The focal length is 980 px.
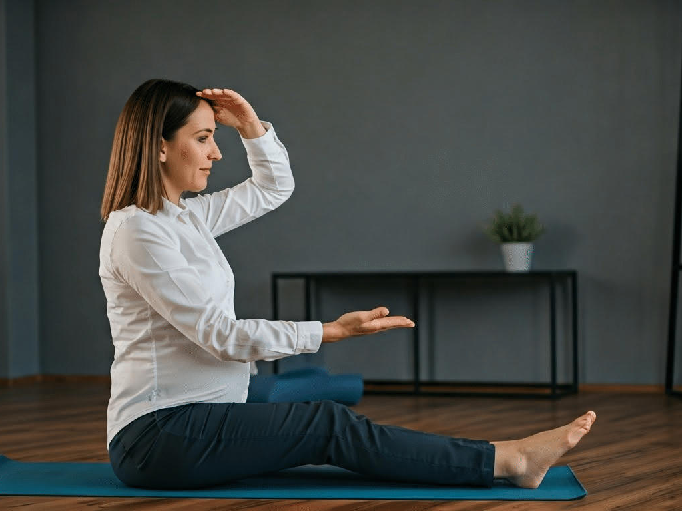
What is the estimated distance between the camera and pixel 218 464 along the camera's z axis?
2285 mm

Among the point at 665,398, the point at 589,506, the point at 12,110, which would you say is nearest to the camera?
the point at 589,506

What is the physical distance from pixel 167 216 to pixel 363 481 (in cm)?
82

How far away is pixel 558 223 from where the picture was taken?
4.85m

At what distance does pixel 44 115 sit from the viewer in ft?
18.3

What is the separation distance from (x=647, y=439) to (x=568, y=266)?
5.37 ft

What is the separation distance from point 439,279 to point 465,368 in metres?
0.47

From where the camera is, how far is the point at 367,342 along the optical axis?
514 cm

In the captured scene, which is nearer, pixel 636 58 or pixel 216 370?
pixel 216 370

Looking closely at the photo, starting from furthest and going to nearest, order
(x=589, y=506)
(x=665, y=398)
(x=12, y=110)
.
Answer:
(x=12, y=110) > (x=665, y=398) > (x=589, y=506)

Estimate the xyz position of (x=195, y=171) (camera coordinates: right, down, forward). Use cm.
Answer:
(-35, -20, 233)

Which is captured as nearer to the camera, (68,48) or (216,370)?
(216,370)

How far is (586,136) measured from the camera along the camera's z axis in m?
4.82

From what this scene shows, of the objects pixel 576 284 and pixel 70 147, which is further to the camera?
pixel 70 147

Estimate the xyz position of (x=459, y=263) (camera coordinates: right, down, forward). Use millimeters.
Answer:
(596, 42, 5002)

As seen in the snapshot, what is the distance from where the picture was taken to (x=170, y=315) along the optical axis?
2.19m

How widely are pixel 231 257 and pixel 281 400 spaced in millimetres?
1803

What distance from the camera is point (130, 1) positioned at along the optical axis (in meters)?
5.45

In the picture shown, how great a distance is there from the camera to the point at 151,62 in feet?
17.8

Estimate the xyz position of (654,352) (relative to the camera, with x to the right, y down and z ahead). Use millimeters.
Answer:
(1483, 462, 4729)

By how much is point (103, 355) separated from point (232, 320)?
3485 millimetres

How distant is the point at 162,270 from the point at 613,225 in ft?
10.2

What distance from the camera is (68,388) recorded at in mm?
5187
